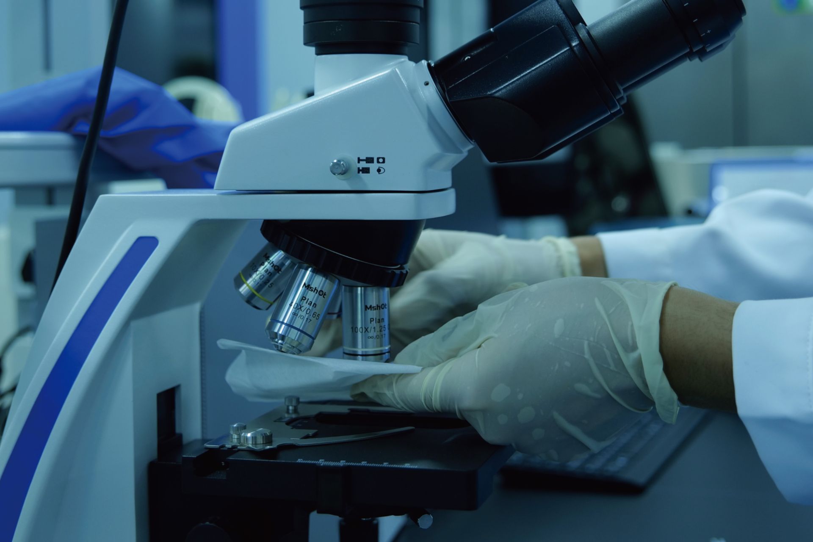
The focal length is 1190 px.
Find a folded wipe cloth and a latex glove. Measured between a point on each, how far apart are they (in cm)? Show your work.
Folded wipe cloth: pixel (298, 373), depth ≈ 61.5 cm
Latex glove: pixel (542, 366), depth ≈ 59.4 cm
Offset across the image ≈ 12.4 cm
Depth offset = 61.5 - 59.4 = 2.1 cm
Straight-line distance = sqrt(offset across the image^2 + depth offset^2) = sqrt(12.4^2 + 2.1^2) = 12.6 cm
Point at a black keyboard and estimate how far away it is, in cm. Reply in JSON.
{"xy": [609, 460], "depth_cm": 83.4}
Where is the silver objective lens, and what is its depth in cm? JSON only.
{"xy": [301, 310], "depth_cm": 58.6}
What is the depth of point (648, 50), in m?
0.56
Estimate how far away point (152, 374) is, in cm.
62.2
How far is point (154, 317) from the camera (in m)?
0.62
